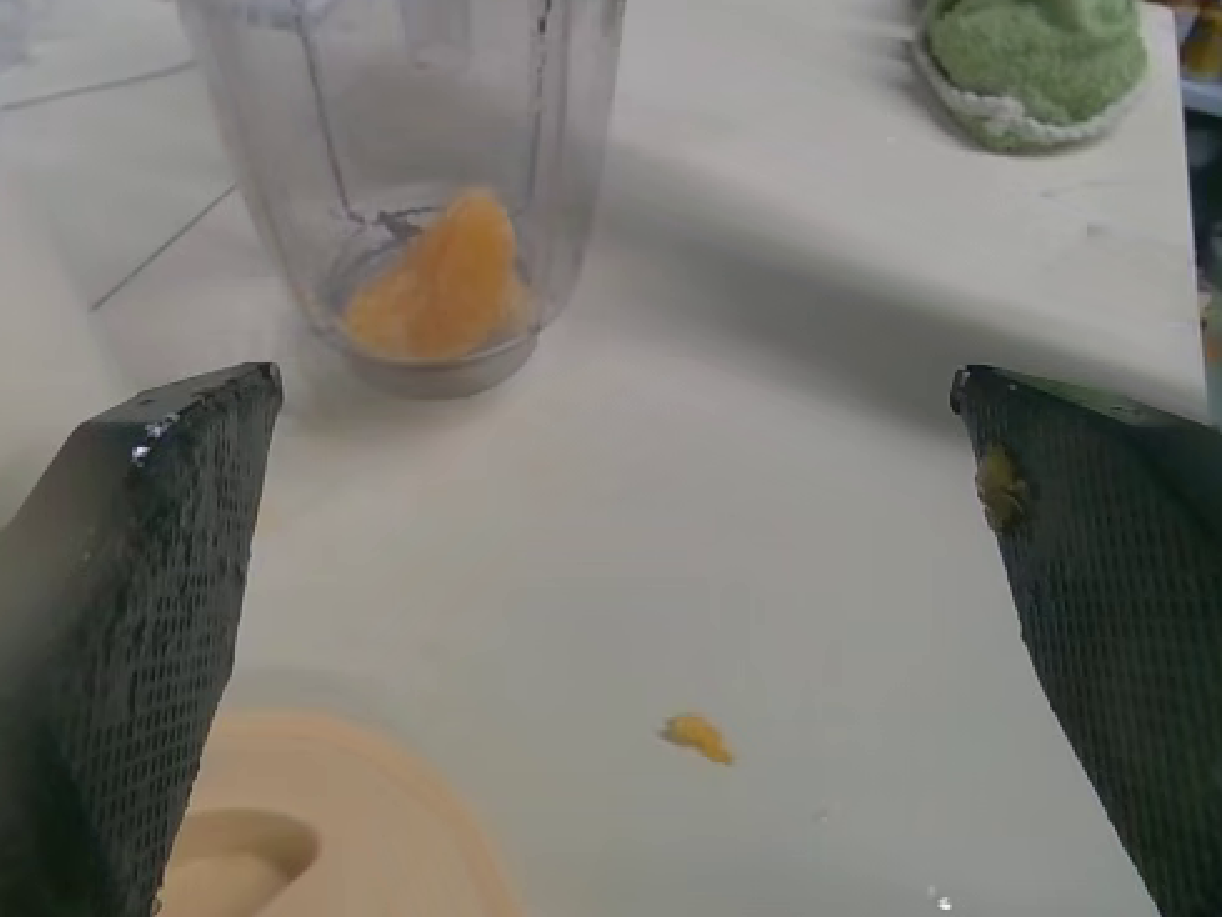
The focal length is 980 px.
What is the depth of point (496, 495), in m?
0.30
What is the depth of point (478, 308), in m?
0.30
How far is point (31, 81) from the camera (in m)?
0.48
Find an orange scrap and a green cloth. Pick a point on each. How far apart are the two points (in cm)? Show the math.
Orange scrap: at (693, 733), depth ≈ 24.1 cm
Green cloth: at (1030, 31), depth ≈ 44.1 cm
Offset across the image ≈ 30.4 cm
Depth offset = 44.1 − 24.1 = 20.0 cm
Total distance = √(offset across the image² + depth offset²) = √(30.4² + 20.0²) = 36.4 cm
